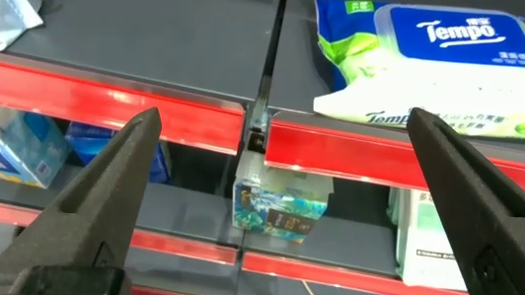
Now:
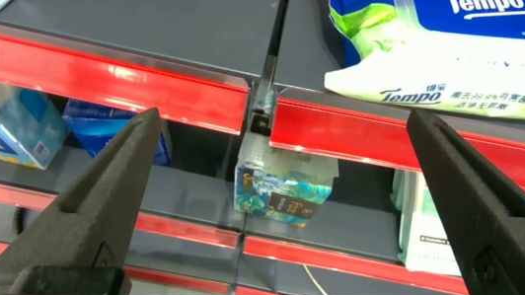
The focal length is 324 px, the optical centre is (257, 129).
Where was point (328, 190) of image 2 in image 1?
[323, 206]
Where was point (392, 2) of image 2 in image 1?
[374, 31]
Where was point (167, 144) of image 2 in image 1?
[166, 162]
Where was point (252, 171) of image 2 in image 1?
[249, 188]
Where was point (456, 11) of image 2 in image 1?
[433, 40]
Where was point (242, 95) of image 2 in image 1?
[238, 118]
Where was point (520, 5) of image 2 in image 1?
[491, 34]
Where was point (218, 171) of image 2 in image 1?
[217, 188]
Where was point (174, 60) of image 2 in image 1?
[174, 86]
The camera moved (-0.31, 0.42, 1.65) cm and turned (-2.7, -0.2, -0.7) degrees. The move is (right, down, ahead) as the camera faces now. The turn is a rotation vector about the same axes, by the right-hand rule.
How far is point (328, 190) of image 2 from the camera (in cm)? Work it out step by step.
In image 1: (323, 206)
Lens distortion: small
With the camera's turn undone = (323, 206) rotated by (2.7, 0.2, 0.7) degrees = (323, 191)
Disparity in x = 323 − 328 = -5 px, too small to triangulate
Depth ≈ 44.5 cm
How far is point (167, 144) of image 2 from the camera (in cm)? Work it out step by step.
In image 1: (166, 162)
Lens distortion: small
With the camera's turn undone = (166, 162) rotated by (2.7, 0.2, 0.7) degrees = (167, 146)
Disparity in y = 146 − 144 = 2 px, too small to triangulate
Depth ≈ 61.0 cm
